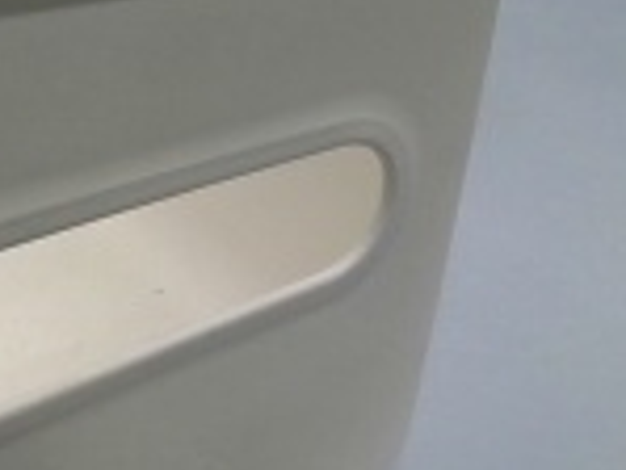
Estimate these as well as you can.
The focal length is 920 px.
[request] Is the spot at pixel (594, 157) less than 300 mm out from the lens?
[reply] No.
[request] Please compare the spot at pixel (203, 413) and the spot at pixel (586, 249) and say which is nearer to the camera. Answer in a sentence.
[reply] The spot at pixel (203, 413) and the spot at pixel (586, 249) differ in depth, and the closer of them is the spot at pixel (203, 413).
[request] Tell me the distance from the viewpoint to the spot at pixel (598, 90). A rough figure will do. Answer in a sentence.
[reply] The camera is separated from the spot at pixel (598, 90) by 478 mm.
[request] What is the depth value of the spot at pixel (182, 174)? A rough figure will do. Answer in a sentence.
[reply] Along the camera's viewing axis, the spot at pixel (182, 174) is 137 mm out.
